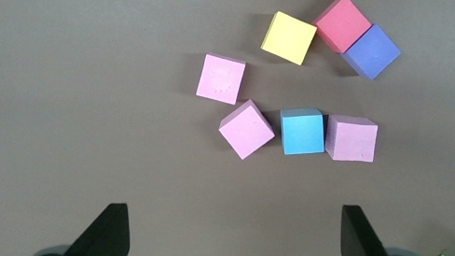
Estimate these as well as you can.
1. To nest the matt pink foam cube near (222, 73) onto the blue block near (303, 134), which horizontal direction must the matt pink foam cube near (222, 73) move as the camera sees it: right or left?
Right.
2. Plotting raw top-origin pixel (x, y) centers on a standard y-up chart, which point sits nearer the chart's top, the blue block near (303, 134) or the matt pink foam cube near (222, 73)?
The blue block.
3. If a sheet were pulled sideways across the picture so it covered the blue block near (303, 134) before the matt pink foam cube near (222, 73), which side would it come from, right or left?
Right.
4. If objects in the photo were listed from top to bottom, which of the matt pink foam cube near (222, 73) or the blue block near (303, 134) would come earlier?
The matt pink foam cube.
